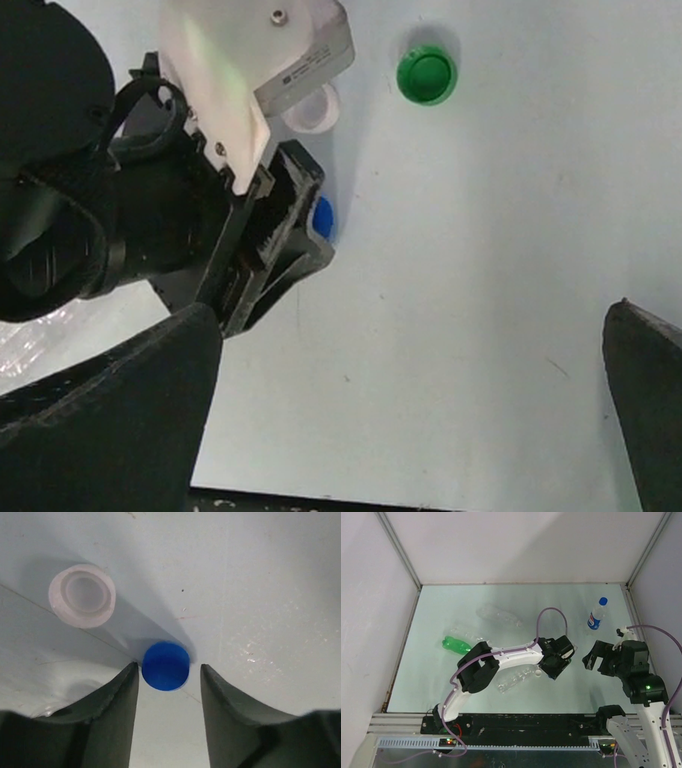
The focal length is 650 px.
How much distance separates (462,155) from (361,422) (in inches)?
6.23

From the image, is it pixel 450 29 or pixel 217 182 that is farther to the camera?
pixel 450 29

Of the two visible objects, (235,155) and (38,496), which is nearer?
(38,496)

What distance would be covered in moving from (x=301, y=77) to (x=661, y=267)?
0.19m

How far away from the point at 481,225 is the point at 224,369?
18.4 cm

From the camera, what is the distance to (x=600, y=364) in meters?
0.31

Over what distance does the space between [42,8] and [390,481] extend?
0.950 ft

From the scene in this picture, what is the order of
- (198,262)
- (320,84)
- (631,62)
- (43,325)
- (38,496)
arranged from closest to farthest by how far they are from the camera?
(38,496)
(320,84)
(198,262)
(631,62)
(43,325)

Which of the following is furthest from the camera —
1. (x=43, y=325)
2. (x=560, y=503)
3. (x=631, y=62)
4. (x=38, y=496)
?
(x=43, y=325)

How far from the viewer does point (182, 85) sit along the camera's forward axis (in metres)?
0.23

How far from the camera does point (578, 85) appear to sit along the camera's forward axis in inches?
11.94

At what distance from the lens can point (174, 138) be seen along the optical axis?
247 millimetres

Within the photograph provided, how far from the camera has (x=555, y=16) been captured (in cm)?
30.5

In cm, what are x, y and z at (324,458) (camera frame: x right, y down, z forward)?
(-0.9, 11.7, 38.2)

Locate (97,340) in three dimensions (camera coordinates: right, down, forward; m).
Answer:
(-0.160, 0.056, 0.452)

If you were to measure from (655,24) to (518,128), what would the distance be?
0.08 meters

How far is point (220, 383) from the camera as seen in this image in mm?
410

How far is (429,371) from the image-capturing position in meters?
0.35

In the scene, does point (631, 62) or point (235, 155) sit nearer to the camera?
point (235, 155)

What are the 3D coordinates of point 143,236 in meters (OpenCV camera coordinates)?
(-0.069, -0.007, 0.240)

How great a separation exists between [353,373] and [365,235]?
3.10 inches

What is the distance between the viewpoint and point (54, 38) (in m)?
0.17

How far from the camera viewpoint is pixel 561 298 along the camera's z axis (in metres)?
0.32
